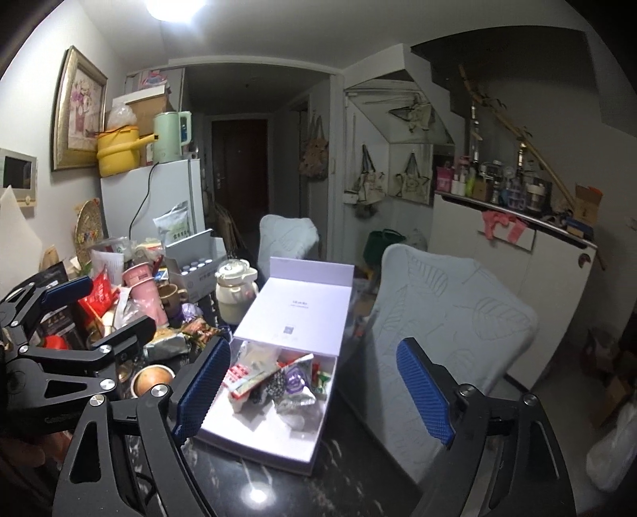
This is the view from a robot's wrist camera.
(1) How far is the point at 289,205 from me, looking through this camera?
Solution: The depth is 352.6 centimetres.
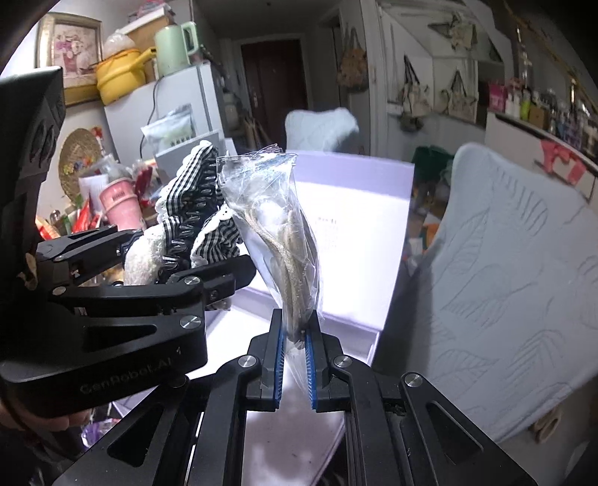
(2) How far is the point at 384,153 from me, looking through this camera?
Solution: The depth is 166.8 centimetres.
